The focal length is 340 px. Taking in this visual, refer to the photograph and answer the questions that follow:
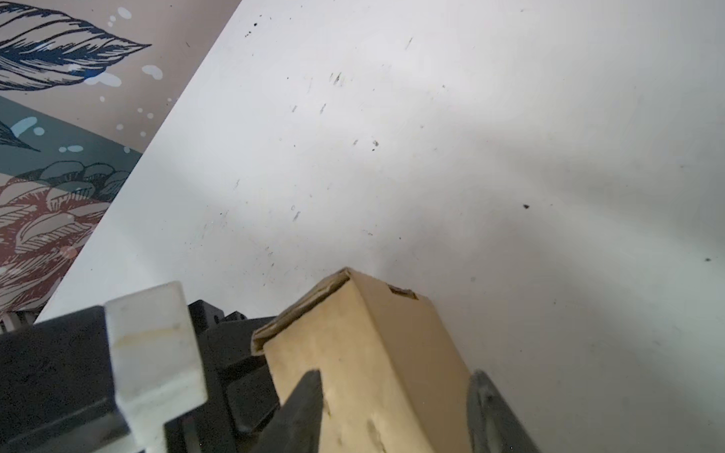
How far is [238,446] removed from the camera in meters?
0.161

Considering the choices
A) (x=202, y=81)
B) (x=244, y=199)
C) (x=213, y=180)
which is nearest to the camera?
(x=244, y=199)

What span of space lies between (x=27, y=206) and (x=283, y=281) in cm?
40.7

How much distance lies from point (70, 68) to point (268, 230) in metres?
0.344

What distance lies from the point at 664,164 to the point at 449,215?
0.540 ft

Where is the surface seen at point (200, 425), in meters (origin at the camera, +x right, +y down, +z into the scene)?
(-0.069, 0.080, 0.162)

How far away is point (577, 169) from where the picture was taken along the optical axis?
0.252m

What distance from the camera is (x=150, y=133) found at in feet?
1.835

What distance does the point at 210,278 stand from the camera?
0.396 meters

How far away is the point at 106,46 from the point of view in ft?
1.530

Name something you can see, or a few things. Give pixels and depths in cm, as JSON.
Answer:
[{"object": "folded wall", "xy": [384, 341], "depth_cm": 13.6}]

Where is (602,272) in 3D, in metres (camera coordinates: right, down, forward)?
(0.176, 0.031, 0.233)

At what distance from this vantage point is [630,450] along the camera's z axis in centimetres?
21.1

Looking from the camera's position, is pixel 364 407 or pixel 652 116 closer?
pixel 364 407

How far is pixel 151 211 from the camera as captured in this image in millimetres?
465

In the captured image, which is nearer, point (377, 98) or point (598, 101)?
point (598, 101)

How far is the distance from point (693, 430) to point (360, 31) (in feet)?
1.410

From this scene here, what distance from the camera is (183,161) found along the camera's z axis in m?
0.461
